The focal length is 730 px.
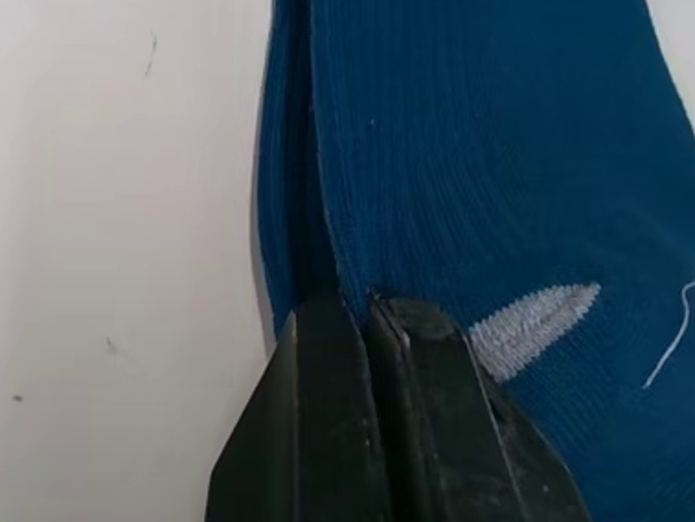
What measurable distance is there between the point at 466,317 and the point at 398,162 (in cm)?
2.8

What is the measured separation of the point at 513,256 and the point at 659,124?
0.162 feet

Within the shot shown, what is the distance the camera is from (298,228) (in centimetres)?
12.1

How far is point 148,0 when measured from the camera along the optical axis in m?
0.153

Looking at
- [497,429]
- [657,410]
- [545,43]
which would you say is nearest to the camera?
[497,429]

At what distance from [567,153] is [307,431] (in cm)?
8.2

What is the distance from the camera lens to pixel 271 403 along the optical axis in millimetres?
72

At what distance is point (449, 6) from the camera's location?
136mm

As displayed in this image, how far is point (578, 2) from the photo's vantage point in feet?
0.486

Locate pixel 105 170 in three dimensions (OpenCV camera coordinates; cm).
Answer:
(-4.6, -1.7, 13.4)

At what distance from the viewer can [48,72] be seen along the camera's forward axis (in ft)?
0.470

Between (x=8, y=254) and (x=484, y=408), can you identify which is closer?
(x=484, y=408)

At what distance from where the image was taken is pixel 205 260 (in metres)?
0.126

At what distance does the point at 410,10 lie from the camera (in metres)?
0.134

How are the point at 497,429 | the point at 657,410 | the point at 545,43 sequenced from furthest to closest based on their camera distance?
the point at 545,43 → the point at 657,410 → the point at 497,429

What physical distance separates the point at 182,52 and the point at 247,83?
0.053 feet

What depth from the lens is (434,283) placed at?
110 millimetres

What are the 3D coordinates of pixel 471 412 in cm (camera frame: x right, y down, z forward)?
(1.1, 1.4, 6.8)

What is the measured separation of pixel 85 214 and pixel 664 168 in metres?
0.105

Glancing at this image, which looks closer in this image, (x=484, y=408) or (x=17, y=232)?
(x=484, y=408)

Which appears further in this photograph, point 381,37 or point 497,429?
point 381,37

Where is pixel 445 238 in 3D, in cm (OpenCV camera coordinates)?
(1.5, -0.4, 11.3)

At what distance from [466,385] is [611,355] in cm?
4.9
